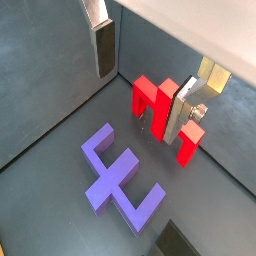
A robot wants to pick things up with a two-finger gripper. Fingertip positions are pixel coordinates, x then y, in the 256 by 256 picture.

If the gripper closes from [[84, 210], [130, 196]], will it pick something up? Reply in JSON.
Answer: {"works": true}

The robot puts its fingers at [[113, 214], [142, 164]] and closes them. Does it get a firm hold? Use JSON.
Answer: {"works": true}

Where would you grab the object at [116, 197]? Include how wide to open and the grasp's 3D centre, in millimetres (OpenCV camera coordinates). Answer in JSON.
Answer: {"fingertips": [[109, 157], [135, 194]], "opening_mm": 75, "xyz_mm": [-6, 66, 300]}

